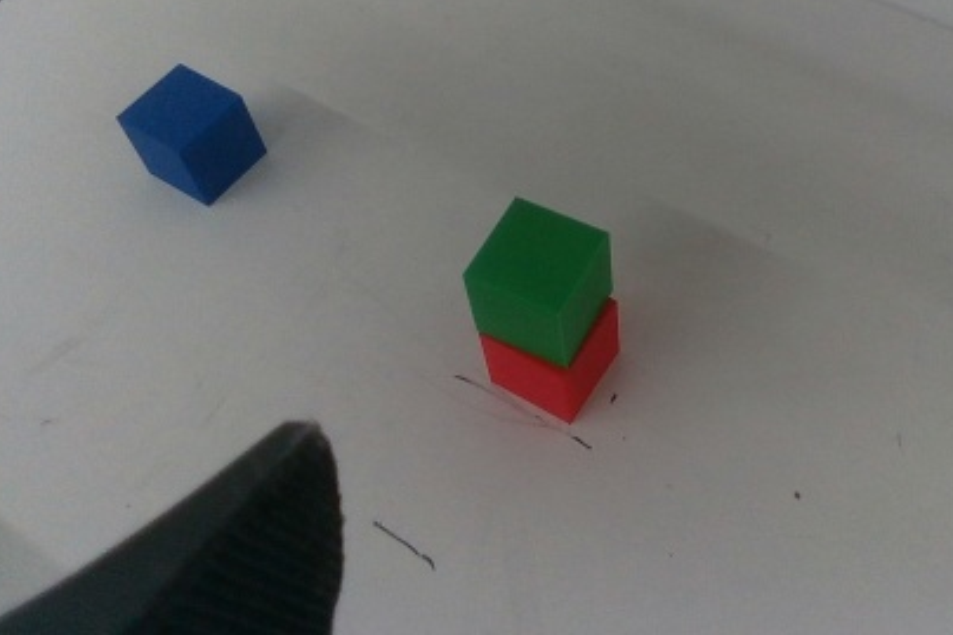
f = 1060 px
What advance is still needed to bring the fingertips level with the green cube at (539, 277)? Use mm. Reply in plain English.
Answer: Roughly 331 mm ahead of the tips.
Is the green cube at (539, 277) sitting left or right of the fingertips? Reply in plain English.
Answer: Left.
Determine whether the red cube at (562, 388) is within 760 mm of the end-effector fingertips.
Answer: Yes.
